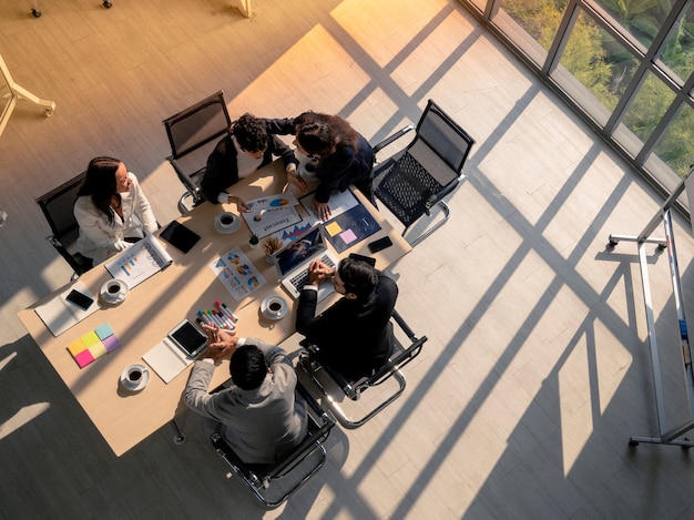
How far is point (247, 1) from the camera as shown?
627 centimetres

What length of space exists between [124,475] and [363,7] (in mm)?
4359

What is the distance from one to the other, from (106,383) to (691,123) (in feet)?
14.5

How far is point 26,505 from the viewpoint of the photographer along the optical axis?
4.32 m

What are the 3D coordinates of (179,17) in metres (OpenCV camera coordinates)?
(-1.42, -2.06, 6.28)

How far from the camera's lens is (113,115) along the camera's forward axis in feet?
18.8

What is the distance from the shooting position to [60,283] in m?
5.01

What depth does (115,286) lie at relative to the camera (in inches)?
158

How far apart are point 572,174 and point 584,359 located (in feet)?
5.18

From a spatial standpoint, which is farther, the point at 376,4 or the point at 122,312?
the point at 376,4

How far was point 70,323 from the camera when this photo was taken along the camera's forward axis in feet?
12.8

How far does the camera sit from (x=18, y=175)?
5395 mm

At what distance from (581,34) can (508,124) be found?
0.89 m

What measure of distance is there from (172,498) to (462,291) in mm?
2373

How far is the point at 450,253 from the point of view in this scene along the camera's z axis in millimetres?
5402

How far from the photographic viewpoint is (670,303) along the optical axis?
5.39 meters

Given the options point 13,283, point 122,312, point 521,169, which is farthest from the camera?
point 521,169

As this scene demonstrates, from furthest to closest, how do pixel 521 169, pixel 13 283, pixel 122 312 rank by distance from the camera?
pixel 521 169
pixel 13 283
pixel 122 312

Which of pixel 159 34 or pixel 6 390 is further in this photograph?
pixel 159 34

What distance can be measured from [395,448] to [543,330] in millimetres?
1371

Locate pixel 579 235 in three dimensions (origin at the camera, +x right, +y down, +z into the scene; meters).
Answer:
(1.75, -0.18, 5.60)

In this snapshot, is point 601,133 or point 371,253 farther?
point 601,133

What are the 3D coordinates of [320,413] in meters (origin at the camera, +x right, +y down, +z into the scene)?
(-0.14, 0.83, 4.03)
